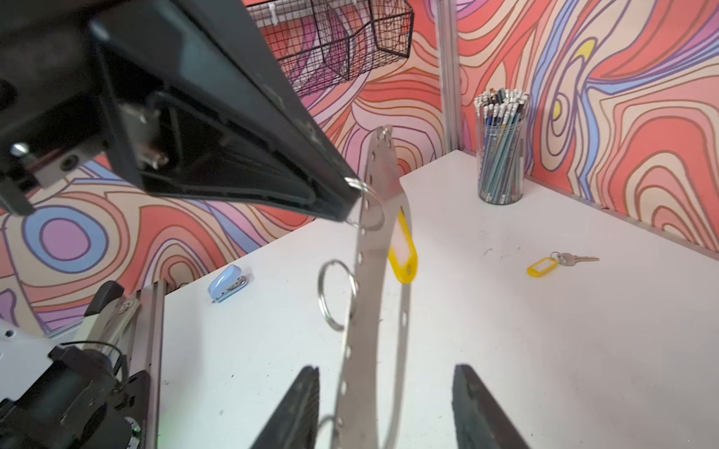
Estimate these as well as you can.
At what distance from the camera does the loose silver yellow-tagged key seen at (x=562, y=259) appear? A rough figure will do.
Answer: 47 cm
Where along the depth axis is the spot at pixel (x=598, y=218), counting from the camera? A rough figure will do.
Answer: 51 cm
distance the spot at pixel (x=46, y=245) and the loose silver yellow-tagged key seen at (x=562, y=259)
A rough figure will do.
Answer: 82 cm
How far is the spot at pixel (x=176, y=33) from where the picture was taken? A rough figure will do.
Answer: 9 cm
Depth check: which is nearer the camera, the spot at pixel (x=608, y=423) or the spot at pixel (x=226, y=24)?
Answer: the spot at pixel (x=226, y=24)
